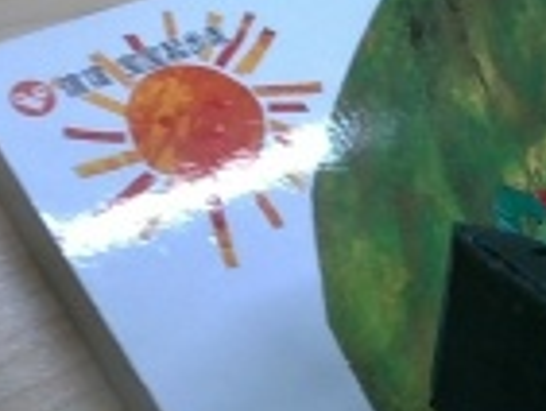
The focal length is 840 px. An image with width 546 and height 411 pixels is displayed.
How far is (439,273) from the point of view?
0.131 m

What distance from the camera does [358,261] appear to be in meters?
0.127

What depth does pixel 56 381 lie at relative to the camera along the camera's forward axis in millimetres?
113

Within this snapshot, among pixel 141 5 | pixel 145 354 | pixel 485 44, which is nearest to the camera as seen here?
pixel 145 354

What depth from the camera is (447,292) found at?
3.85 inches

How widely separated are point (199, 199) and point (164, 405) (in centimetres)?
3.2

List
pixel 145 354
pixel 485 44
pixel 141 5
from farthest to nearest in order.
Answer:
pixel 485 44
pixel 141 5
pixel 145 354

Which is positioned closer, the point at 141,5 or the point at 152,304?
the point at 152,304

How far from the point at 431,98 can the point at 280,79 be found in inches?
1.06

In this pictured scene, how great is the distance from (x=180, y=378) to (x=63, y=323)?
0.069 ft

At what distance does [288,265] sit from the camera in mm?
122

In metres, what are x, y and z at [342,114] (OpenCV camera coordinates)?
(0.011, -0.015, 0.141)

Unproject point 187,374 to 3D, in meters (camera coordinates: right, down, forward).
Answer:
(-0.011, 0.022, 0.108)

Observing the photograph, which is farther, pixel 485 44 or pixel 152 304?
pixel 485 44

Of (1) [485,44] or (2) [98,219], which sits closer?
(2) [98,219]

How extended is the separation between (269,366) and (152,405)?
1.7cm

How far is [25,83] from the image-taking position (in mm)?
123

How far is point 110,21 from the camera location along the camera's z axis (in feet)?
0.443

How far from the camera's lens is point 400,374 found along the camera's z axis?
0.393ft

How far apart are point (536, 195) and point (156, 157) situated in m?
0.063

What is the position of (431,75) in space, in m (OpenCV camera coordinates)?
(0.026, -0.022, 0.153)

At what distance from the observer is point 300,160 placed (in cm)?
13.3
